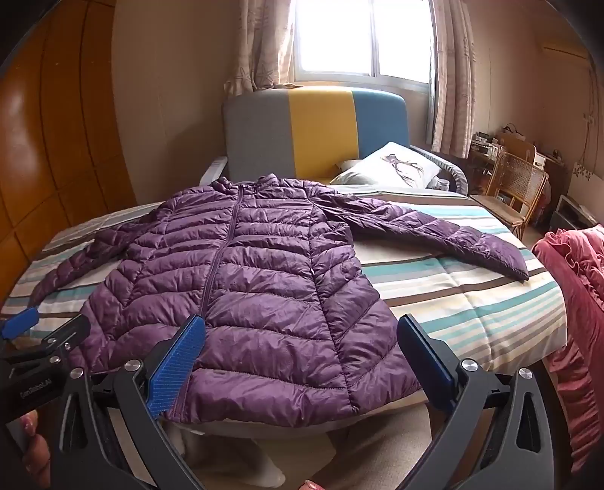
Please identify which of the point at (x=384, y=262) and the point at (x=214, y=374) is nearest the camera.
=> point at (x=214, y=374)
Of the two, the point at (x=192, y=241) and the point at (x=224, y=271), which one is farther back?
=> point at (x=192, y=241)
From the camera, how far is the point at (x=321, y=351) (meters)? Number only.
=> 0.207
is the point at (x=482, y=225) more distant from the lens than the point at (x=219, y=379)
=> Yep.
Give an estimate of the distance between the point at (x=219, y=379) and the point at (x=214, y=374). Measure in meters. Number only.
=> 0.008
